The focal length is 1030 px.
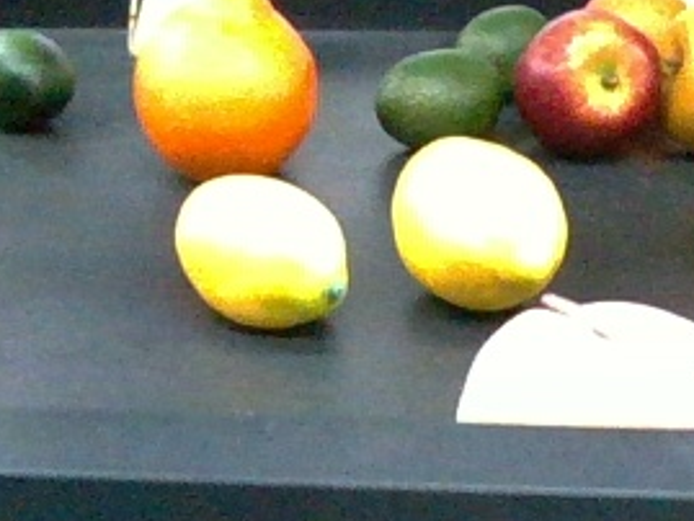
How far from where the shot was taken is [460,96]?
1.882 feet

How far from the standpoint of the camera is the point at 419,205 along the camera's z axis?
16.01 inches

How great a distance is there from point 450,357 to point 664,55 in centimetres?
28.8

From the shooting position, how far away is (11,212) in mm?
539

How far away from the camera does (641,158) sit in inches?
22.81

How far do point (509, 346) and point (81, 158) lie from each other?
34.4 cm

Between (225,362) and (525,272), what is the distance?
0.385 ft

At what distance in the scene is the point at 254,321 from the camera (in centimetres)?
39.9

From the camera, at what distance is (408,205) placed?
413 millimetres

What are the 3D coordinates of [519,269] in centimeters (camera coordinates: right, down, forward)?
(6.5, 0.4, 38.9)

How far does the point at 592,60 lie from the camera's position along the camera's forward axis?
1.850 ft

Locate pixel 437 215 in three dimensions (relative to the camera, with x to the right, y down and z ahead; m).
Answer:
(0.035, -0.017, 0.400)

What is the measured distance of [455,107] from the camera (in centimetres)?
57.3

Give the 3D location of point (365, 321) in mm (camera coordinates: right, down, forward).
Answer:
(7, 24, 406)

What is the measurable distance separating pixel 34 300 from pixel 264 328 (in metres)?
0.10

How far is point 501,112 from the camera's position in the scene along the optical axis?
0.63 m
